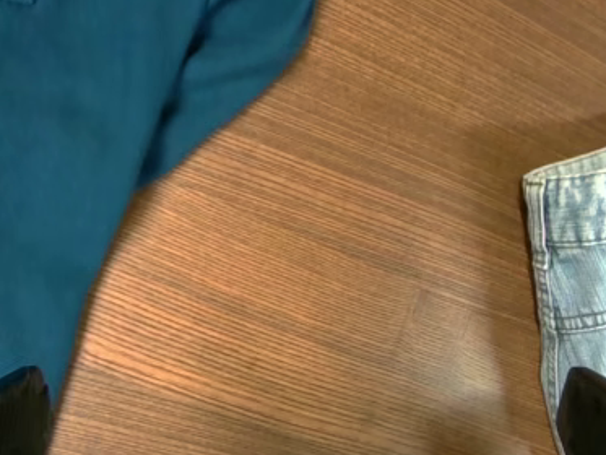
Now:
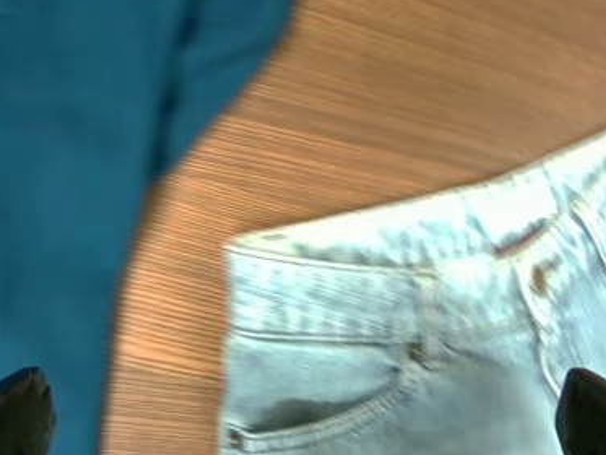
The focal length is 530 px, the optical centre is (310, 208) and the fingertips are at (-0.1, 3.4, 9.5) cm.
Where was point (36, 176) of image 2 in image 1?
[27, 163]
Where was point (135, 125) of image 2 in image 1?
[132, 127]
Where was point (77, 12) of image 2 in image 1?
[93, 8]
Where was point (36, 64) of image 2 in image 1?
[44, 53]
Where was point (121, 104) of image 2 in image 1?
[121, 104]
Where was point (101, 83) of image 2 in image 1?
[105, 81]
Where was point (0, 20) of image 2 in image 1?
[16, 6]
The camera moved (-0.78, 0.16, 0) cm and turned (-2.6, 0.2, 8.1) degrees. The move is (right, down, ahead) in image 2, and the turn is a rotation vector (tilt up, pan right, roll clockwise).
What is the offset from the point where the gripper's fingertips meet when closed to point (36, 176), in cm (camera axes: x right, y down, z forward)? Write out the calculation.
In image 1: (27, 163)
Lens distortion: small
Without the rotation = (27, 163) rotated by (2.6, -0.2, -8.1) degrees = (18, 179)
Disparity in x = 18 - 36 = -18 px
Pixels from centre = 18 - 310 = -292 px
Depth = (focal length * move right - pixels from centre * move ahead) / disparity = (530 * (-0.78) - (-292) * 0) / (-18) = (-413.4 - 0) / (-18) = -413.4 / (-18) = 23.0 cm
Right of the camera = (x - centre x) * depth / focal length = (36 - 310) * 23.0 / 530 = -11.9 cm
Down from the camera = (y - centre y) * depth / focal length = (176 - 208) * 23.0 / 530 = -1.4 cm
From the fingertips = (right, down, depth) - fingertips = (-11.9, -1.4, 23.0) - (-0.1, 3.4, 9.5) = (-11.8, -4.8, 13.5) cm
If I closed now, would that point be between the fingertips? no
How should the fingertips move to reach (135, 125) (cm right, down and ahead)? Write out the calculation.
In image 1: (132, 127)
Lens distortion: small
Without the rotation = (132, 127) rotated by (2.6, -0.2, -8.1) degrees = (117, 129)
Disparity in x = 117 - 135 = -18 px
Pixels from centre = 117 - 310 = -193 px
Depth = (focal length * move right - pixels from centre * move ahead) / disparity = (530 * (-0.78) - (-193) * 0) / (-18) = (-413.4 - 0) / (-18) = -413.4 / (-18) = 23.0 cm
Right of the camera = (x - centre x) * depth / focal length = (135 - 310) * 23.0 / 530 = -7.6 cm
Down from the camera = (y - centre y) * depth / focal length = (125 - 208) * 23.0 / 530 = -3.6 cm
From the fingertips = (right, down, depth) - fingertips = (-7.6, -3.6, 23.0) - (-0.1, 3.4, 9.5) = (-7.5, -7.0, 13.5) cm
If I closed now, would that point be between the fingertips? no
